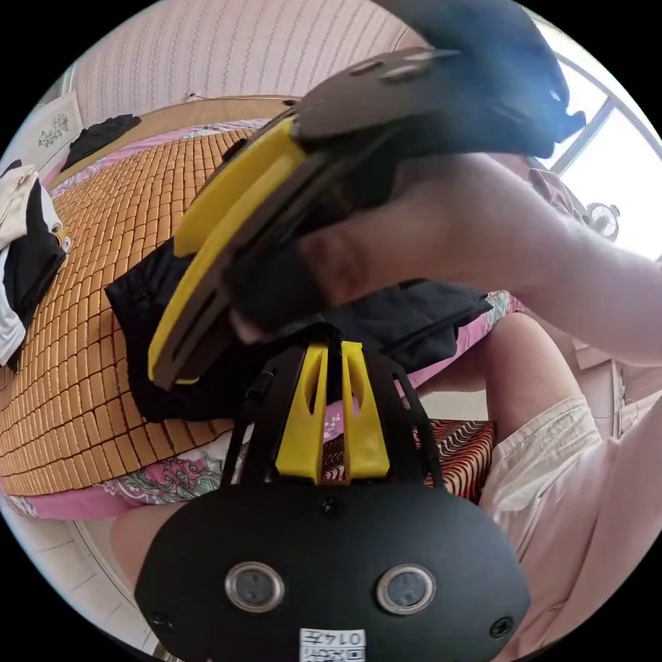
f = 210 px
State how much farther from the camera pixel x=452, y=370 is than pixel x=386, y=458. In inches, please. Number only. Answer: 20.4
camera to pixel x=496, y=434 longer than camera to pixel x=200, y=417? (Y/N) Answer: Y
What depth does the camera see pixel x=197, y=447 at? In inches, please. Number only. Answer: 7.2
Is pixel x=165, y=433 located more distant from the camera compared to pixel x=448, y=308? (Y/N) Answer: N
